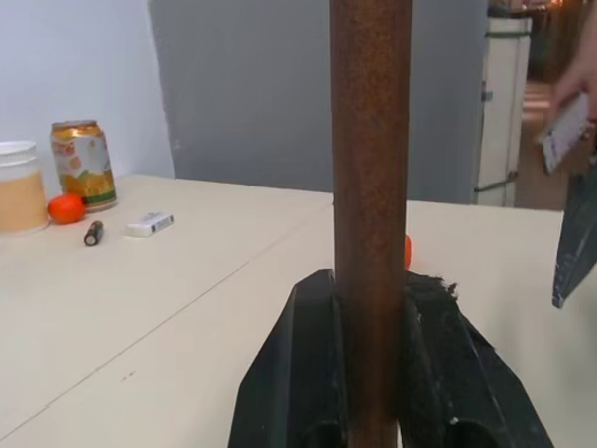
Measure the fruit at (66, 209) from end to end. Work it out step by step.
Real size ≈ 4.0 cm
Edge pixels: (60, 195), (73, 222)
Apparent size = sqrt((73 - 60)^2 + (222 - 195)^2) = 30 px
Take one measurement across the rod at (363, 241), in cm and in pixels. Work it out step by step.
Real size ≈ 1.2 cm
Edge pixels: (335, 241), (403, 241)
Apparent size = 403 - 335 = 68 px
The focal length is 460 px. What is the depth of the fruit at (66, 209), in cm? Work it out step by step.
Depth = focal length * real size / apparent size = 460 * 4.0 / 30 = 61.3 cm
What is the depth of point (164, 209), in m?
0.630
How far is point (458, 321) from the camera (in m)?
0.075
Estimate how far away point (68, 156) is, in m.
0.604
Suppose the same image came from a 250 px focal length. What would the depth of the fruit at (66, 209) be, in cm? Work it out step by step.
Depth = focal length * real size / apparent size = 250 * 4.0 / 30 = 33.3 cm
